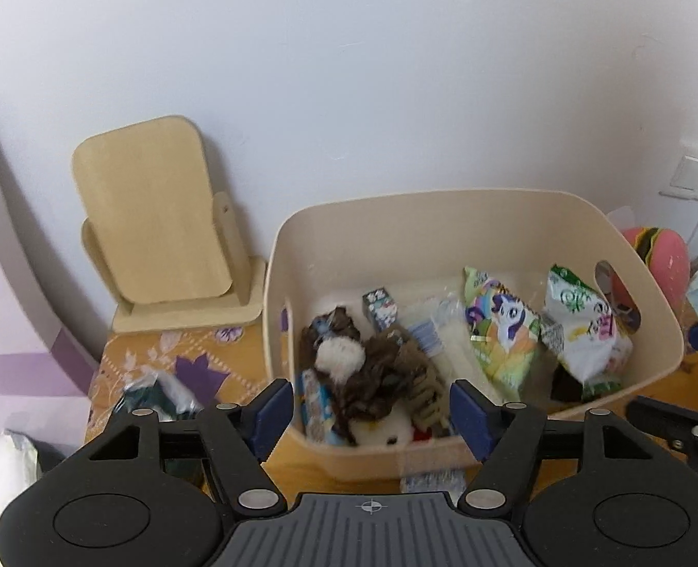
Which is closer to the camera if you compare pixel column 418, row 293 and pixel column 214, row 435?
pixel column 214, row 435
Is a white pompom in the frame?
Yes.
What is the distance between the camera and pixel column 499, row 243? Report lengths in centimeters. Number only.
35.8
wooden stand visible?
Yes.
What depth would a depth sensor at the camera report for the dark green packet at column 158, row 396? Report lengths in centimeters. Number only. If something is missing from the image, reply 'NOT_FOUND'.
27.1
